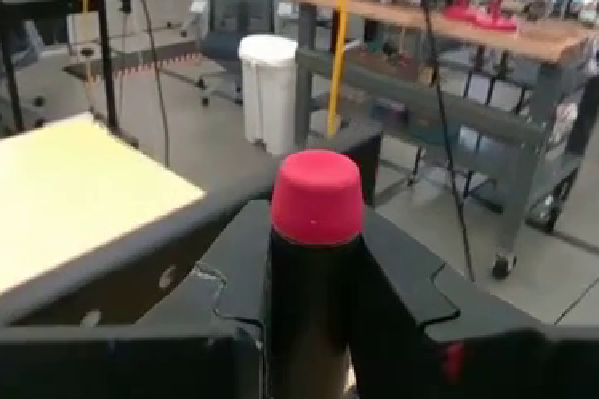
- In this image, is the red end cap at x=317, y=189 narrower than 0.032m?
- yes
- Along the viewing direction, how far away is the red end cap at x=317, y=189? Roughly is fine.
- ~0.08m
